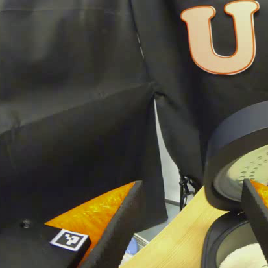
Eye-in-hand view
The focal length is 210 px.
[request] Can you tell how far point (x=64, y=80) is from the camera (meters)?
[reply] 0.669 m
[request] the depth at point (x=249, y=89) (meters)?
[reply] 0.669 m
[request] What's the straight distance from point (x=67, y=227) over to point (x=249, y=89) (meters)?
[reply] 0.775 m
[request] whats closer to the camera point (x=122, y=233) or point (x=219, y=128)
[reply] Point (x=122, y=233)
